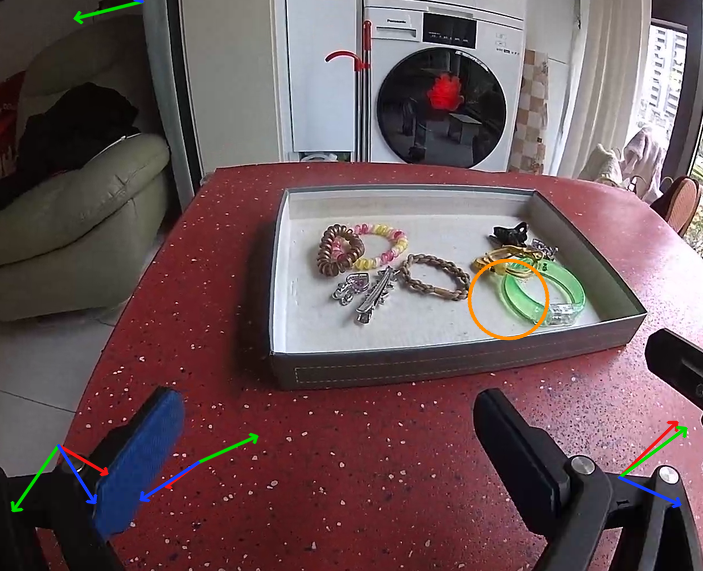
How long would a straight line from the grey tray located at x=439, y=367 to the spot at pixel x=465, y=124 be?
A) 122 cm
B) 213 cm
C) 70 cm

A)

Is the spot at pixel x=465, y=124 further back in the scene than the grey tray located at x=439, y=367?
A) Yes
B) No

A)

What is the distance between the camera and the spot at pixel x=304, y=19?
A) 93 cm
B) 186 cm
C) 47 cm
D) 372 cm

A)

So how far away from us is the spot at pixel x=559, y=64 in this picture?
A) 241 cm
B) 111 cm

B)

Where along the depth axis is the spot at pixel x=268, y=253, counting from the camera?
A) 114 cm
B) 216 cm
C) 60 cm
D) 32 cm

D)

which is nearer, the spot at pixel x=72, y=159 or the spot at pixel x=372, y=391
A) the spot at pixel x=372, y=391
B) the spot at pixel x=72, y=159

A)

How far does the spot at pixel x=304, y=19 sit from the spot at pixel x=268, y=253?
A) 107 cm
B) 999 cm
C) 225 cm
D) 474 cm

A)

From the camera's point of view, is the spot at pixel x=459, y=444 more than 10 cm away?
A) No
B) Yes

B)

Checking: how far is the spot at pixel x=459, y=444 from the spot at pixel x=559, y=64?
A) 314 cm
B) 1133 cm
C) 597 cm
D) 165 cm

D)

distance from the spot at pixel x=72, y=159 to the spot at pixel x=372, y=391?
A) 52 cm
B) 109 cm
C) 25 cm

B)

